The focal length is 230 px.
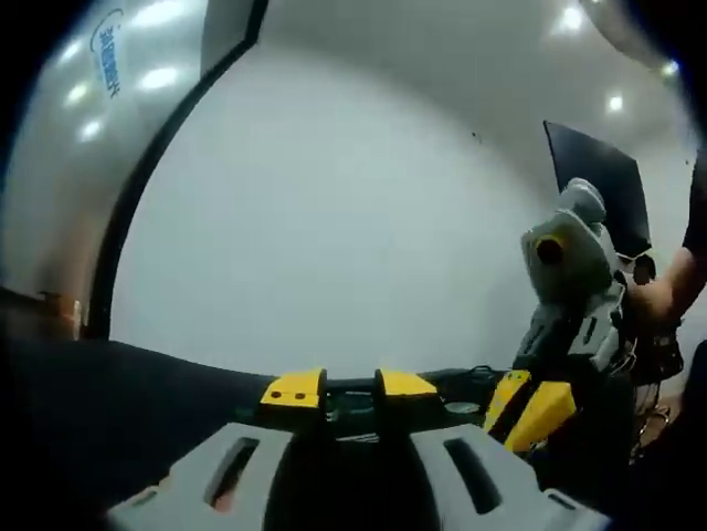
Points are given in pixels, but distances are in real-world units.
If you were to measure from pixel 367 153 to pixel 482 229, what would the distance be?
72.3 cm

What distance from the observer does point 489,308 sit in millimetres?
1009

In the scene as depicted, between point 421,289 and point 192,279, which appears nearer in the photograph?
point 192,279

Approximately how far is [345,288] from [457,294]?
0.510 meters

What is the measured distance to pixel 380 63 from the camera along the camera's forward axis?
1173mm

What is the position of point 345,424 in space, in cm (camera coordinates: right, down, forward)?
(-1.5, 17.7, 21.6)

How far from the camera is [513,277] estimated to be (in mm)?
1178

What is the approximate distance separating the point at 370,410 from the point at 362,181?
0.767 meters

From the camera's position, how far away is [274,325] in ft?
1.952

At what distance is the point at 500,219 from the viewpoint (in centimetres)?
126.0

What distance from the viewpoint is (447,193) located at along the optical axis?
1063mm

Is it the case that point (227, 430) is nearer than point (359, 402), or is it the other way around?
point (227, 430)

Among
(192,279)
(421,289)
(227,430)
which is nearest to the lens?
(227,430)

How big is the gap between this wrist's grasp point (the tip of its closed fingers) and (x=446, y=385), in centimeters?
41.3

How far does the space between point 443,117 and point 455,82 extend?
34.1 cm

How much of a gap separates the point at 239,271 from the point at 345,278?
319 millimetres

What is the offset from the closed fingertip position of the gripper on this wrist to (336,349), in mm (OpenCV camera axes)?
(-62, 197, 529)

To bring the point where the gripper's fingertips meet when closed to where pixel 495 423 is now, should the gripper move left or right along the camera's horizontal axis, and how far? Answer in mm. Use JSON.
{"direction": "right", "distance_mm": 78}

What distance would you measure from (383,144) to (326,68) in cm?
63.4

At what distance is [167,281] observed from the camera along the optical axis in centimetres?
48.1

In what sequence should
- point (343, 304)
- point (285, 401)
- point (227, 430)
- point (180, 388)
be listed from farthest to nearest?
point (343, 304)
point (180, 388)
point (285, 401)
point (227, 430)

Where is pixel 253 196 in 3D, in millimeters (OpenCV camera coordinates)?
(-324, -211, 651)

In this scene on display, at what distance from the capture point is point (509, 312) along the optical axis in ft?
3.576

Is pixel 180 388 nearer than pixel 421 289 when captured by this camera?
Yes

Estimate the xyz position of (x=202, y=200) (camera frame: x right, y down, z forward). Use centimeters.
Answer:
(-46.9, -19.2, 57.3)

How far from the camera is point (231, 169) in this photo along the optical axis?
2.076ft

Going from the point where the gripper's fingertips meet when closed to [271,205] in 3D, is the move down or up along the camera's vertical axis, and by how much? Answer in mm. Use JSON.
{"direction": "up", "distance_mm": 233}
